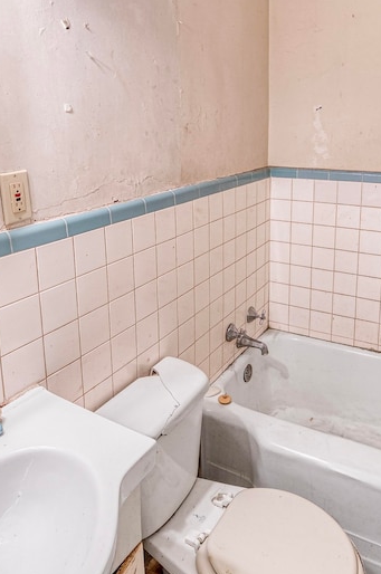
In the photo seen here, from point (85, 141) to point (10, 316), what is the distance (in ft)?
1.53

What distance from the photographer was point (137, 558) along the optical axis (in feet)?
3.58

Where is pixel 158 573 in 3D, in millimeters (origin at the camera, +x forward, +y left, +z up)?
(1634, 102, -903)

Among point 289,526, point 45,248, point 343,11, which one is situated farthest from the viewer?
point 343,11

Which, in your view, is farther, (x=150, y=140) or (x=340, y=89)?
(x=340, y=89)

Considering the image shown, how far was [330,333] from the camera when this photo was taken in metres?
2.32

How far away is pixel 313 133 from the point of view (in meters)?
2.10

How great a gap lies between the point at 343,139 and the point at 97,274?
1339 millimetres

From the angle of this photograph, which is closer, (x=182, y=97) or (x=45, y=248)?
(x=45, y=248)

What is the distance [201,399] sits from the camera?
55.9 inches

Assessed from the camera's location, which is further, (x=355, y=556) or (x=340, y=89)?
(x=340, y=89)

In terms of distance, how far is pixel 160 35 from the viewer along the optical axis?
54.2 inches

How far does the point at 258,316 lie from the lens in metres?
2.24

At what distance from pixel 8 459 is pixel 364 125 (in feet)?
5.94

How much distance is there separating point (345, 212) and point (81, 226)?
1358mm

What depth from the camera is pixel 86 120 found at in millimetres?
1179

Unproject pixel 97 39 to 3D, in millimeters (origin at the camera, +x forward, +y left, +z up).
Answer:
(1168, 236, 631)

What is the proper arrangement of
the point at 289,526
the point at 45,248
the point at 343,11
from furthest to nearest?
1. the point at 343,11
2. the point at 289,526
3. the point at 45,248

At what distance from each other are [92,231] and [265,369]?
1330 millimetres

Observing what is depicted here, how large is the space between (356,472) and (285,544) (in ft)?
1.29

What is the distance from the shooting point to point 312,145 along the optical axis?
2120 mm

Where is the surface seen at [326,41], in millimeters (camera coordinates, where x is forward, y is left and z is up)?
(1951, -583, 1053)

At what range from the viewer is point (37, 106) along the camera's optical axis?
1.05 metres
